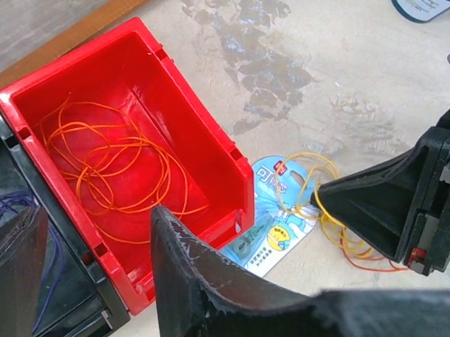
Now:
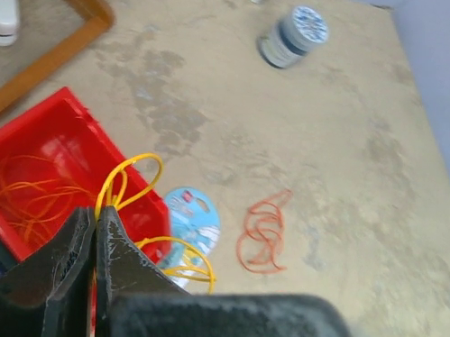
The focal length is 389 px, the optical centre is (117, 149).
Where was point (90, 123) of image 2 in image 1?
[164, 61]
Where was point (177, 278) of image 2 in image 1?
[258, 263]
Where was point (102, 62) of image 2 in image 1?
[188, 7]
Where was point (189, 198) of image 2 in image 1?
[283, 170]
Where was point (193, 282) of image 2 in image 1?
[279, 270]
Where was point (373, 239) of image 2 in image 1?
out of view
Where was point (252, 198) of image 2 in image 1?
hidden
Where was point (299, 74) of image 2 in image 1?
[448, 30]
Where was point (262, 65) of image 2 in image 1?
[395, 17]
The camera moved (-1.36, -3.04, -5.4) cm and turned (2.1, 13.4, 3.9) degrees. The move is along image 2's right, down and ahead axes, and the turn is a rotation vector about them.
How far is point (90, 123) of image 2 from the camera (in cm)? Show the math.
Match in image 1: (164, 61)
Lens distortion: small
Without the rotation = (164, 61) rotated by (-2.1, -13.4, -3.9) degrees = (67, 76)
Parallax in y = 76 − 123 = -47 px
Pixels from centre = 76 − 149 = -73 px
Depth = (focal length × move down − pixels from centre × move ahead) ÷ parallax = (389 × (-3.04) − (-73) × (-5.4)) ÷ (-47) = (-1182.56 − 394.2) ÷ (-47) = -1576.76 ÷ (-47) = 33.5 cm
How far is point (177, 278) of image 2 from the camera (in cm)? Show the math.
Match in image 1: (258, 263)
Lens distortion: small
Without the rotation = (258, 263) rotated by (-2.1, -13.4, -3.9) degrees = (170, 265)
Parallax in y = 265 − 278 = -13 px
Pixels from centre = 265 − 149 = 116 px
Depth = (focal length × move down − pixels from centre × move ahead) ÷ parallax = (389 × (-3.04) − 116 × (-5.4)) ÷ (-13) = (-1182.56 − (-626.4)) ÷ (-13) = -556.16 ÷ (-13) = 42.8 cm
